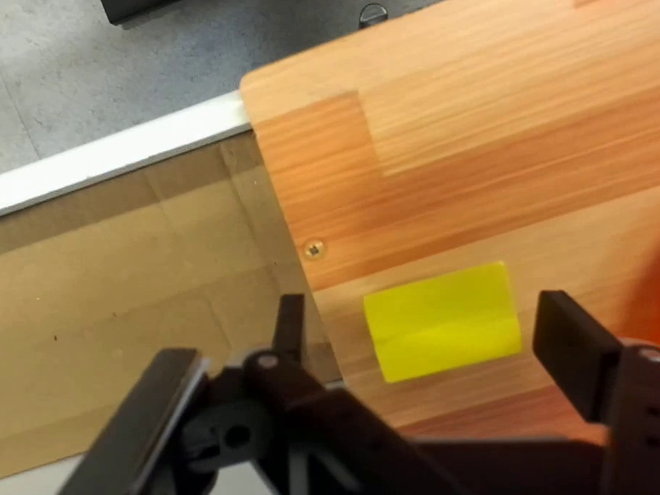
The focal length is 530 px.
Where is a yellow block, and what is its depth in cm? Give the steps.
Position in the image: (443, 321)
Opposite edges: (372, 341), (514, 305)
Size in the image = sqrt((514 - 372)**2 + (341 - 305)**2) = 146 px
Real size ~ 5.3 cm
Depth = focal length * real size / size in the image = 530 * 5.3 / 146 = 19.2 cm
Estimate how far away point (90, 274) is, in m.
0.297
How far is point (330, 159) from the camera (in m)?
0.183
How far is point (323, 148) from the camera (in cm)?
18.2
